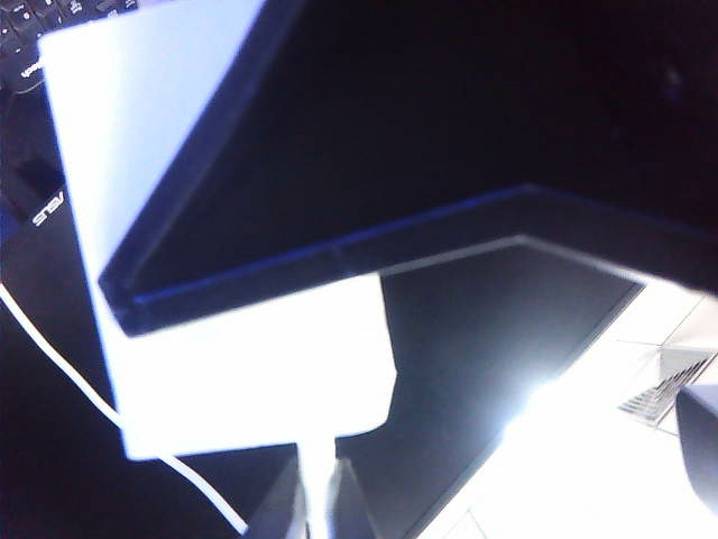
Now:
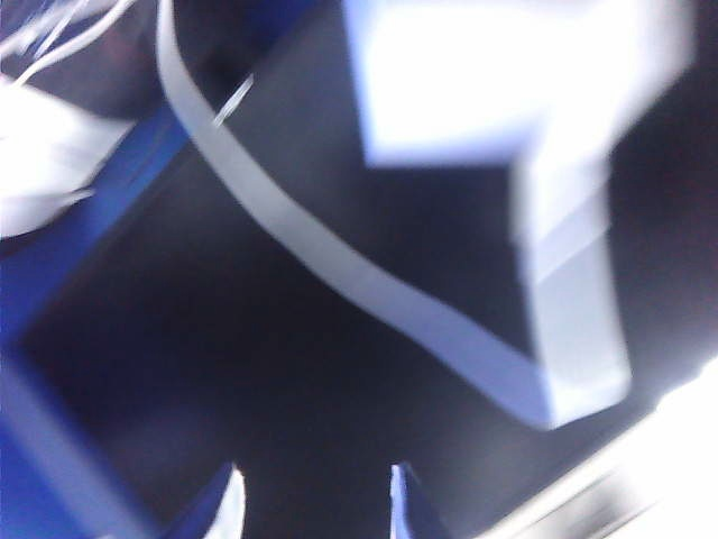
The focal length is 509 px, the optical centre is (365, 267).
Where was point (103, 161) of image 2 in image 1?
out of view
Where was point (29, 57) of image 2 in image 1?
out of view
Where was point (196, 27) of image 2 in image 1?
[9, 149]
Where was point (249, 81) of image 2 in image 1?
[62, 202]
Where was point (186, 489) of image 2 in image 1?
out of view
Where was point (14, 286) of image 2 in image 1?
out of view
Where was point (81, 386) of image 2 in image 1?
out of view
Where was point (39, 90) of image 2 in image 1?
out of view
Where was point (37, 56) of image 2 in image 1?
out of view
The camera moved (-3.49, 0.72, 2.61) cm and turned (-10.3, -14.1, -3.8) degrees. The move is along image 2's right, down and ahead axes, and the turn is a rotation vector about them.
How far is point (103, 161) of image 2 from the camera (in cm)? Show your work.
In image 1: out of view, so can't triangulate
Estimated depth ~ 58.1 cm
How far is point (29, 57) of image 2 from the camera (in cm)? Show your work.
In image 1: out of view, so can't triangulate
Estimated depth ~ 39.6 cm
